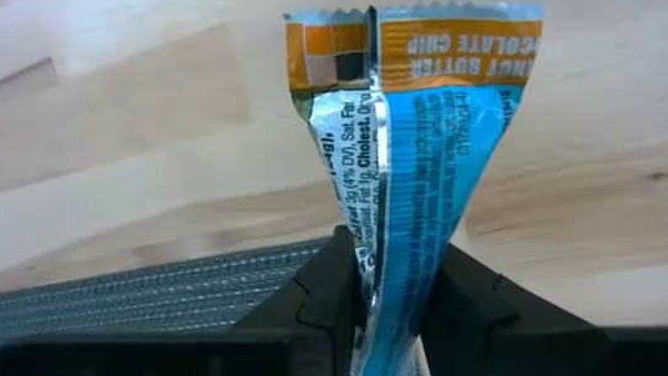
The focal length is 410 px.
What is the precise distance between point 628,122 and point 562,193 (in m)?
0.032

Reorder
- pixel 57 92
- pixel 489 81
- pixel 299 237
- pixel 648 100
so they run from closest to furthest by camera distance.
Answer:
pixel 489 81
pixel 648 100
pixel 299 237
pixel 57 92

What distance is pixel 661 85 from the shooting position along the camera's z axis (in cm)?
12.9

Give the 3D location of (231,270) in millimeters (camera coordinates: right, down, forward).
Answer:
(-49, 39, 196)

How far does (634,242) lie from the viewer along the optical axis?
0.141m

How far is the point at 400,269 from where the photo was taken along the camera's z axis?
0.076 metres

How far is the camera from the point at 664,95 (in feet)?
0.424

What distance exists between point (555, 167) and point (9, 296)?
0.984 ft

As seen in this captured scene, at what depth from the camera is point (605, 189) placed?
14.1 cm

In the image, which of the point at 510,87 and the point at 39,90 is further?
the point at 39,90

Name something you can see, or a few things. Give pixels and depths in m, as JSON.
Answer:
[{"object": "blue bar", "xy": [400, 169], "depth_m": 0.068}]

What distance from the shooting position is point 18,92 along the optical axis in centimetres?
21.4

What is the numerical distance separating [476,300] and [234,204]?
0.141 meters

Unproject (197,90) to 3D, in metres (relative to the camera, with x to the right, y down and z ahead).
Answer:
(-0.060, -0.043, 0.182)

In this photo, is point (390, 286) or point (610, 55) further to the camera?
point (610, 55)

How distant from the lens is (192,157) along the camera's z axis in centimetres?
19.0

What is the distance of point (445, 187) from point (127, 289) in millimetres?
203

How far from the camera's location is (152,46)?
0.184 meters
